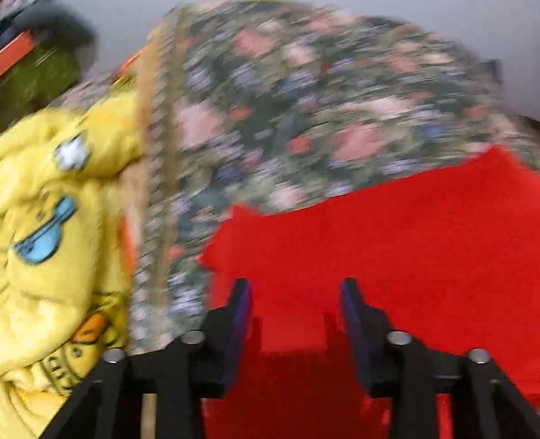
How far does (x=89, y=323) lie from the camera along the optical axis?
181 millimetres

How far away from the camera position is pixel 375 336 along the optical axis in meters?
0.08

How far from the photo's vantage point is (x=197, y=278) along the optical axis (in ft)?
0.84

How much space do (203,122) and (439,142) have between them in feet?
0.92

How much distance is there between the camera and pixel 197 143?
0.980ft

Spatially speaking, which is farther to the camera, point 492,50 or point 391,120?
point 492,50

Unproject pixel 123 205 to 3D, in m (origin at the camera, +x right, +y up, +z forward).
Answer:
(-0.168, 0.015, 0.281)

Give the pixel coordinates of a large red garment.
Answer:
(430,251)

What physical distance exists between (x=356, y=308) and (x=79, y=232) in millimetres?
222

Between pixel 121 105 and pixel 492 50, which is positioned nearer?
pixel 121 105

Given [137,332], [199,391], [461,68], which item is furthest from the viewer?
[461,68]

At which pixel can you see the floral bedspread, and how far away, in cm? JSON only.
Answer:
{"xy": [319, 77], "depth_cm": 35.1}

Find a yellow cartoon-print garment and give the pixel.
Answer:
(42, 251)

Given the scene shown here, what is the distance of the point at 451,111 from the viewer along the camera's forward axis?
0.29 meters

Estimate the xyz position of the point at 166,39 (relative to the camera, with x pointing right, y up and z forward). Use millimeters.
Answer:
(-143, 236, 286)

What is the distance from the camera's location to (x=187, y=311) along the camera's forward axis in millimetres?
237

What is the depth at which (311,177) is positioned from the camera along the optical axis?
1.058 feet

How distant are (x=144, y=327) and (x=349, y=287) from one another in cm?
20.2

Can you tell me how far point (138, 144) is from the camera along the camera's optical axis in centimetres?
29.1

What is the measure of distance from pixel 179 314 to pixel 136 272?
0.198 ft
